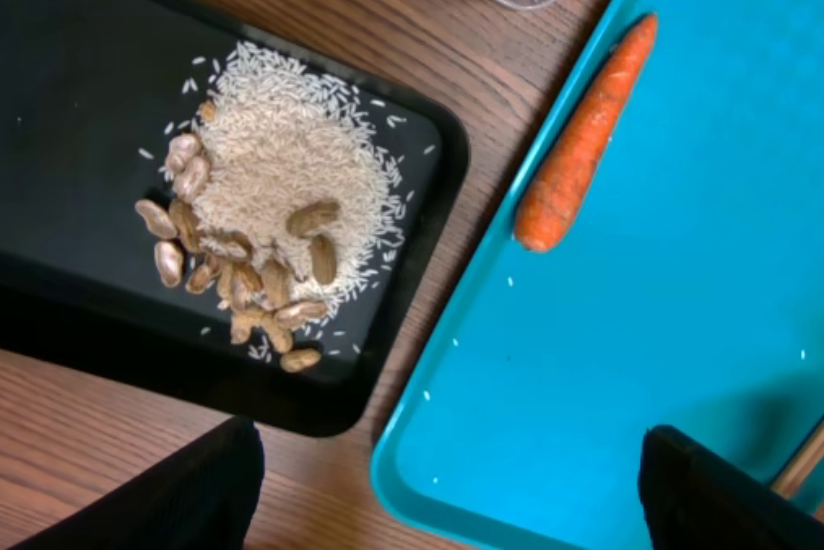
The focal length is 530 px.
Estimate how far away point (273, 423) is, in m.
0.278
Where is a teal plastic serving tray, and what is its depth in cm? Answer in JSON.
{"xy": [771, 230], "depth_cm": 30.8}
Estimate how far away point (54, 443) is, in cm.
31.4
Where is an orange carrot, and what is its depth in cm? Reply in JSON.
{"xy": [555, 194], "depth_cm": 26.7}
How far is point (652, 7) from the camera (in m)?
0.264
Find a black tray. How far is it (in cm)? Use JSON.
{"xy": [64, 69], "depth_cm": 24.9}
